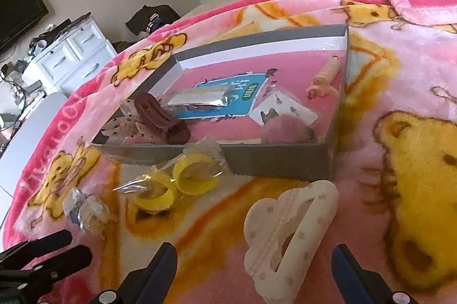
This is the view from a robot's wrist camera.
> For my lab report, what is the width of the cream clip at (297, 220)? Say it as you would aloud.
Four centimetres.
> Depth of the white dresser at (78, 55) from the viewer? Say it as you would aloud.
One hundred seven centimetres.
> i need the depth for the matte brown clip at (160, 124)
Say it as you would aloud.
Twenty-six centimetres.
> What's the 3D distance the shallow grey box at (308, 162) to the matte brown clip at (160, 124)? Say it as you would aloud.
Eighteen centimetres.
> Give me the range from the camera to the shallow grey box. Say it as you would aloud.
Sixteen centimetres.
